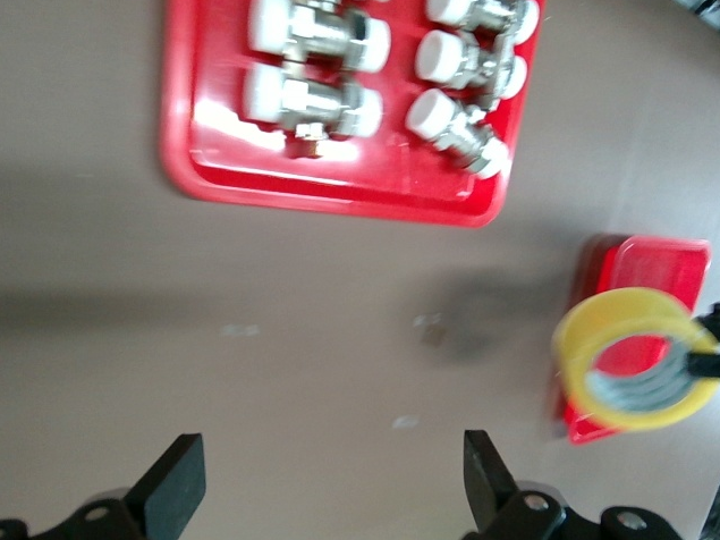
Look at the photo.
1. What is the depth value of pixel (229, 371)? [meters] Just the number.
0.41
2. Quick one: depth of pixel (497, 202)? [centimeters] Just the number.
47
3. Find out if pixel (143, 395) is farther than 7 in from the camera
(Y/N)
Y
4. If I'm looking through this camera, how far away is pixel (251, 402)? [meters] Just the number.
0.43
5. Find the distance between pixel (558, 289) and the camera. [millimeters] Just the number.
610
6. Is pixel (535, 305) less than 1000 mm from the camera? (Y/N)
Y
